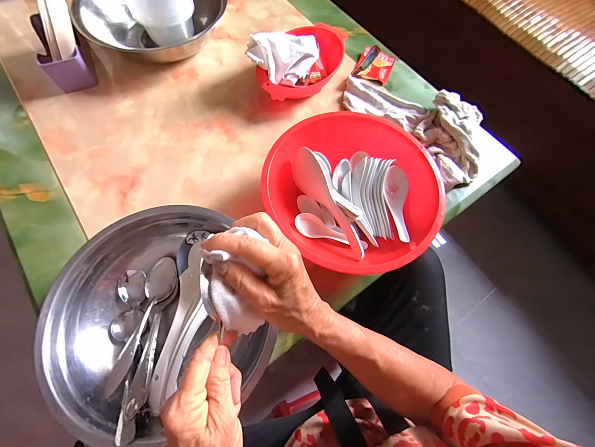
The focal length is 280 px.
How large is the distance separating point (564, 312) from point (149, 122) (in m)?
1.446

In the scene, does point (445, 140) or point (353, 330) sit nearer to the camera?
point (353, 330)

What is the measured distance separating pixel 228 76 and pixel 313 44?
176mm

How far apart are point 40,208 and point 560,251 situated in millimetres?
1329

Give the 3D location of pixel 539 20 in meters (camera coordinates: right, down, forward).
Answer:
(0.641, -0.538, 0.732)

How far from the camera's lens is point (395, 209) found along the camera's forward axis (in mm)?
421

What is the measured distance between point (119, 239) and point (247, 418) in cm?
64.7

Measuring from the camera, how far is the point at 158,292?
0.380 m

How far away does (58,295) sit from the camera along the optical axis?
32.1 cm

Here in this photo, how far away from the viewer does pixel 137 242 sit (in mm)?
377

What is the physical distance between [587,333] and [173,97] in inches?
59.83

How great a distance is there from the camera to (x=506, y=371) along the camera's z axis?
80.0 cm

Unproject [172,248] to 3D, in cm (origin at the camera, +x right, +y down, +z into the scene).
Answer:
(-18.2, 3.6, 40.2)

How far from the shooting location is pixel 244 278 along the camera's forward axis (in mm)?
237

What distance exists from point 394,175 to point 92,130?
0.527 m

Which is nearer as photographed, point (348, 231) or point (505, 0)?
point (348, 231)

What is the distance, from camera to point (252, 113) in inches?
20.47

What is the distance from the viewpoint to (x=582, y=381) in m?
1.102

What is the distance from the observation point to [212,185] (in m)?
0.458

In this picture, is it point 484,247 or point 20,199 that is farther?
point 484,247

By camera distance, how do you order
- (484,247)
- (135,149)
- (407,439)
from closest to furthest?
(407,439), (135,149), (484,247)

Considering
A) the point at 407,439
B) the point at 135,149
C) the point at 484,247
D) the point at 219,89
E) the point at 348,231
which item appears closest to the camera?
the point at 407,439

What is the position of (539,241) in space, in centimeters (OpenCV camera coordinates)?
(79.5, 5.8, 90.9)
